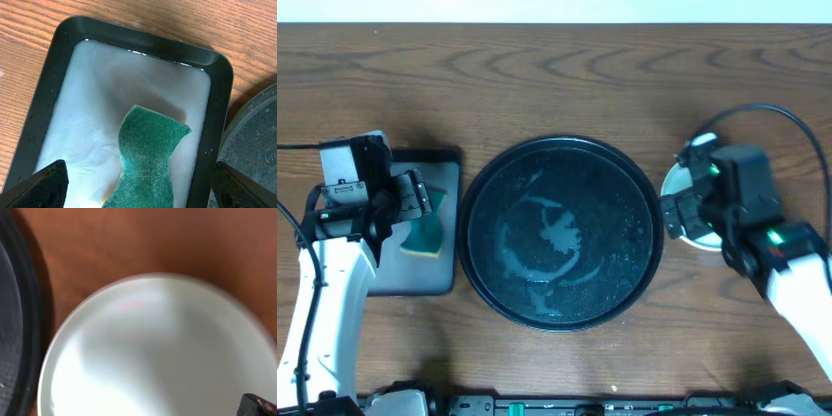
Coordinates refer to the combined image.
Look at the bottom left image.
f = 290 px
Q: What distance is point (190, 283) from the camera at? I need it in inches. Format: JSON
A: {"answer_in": 9.6}
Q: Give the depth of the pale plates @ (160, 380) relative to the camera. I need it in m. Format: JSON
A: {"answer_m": 0.245}
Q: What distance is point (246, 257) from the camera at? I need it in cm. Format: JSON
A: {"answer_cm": 30.2}
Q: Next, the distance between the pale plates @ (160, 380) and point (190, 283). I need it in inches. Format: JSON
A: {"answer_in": 3.2}
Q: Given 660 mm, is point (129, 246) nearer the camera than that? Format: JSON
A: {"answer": true}
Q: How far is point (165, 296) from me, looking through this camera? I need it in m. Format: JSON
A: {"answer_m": 0.250}
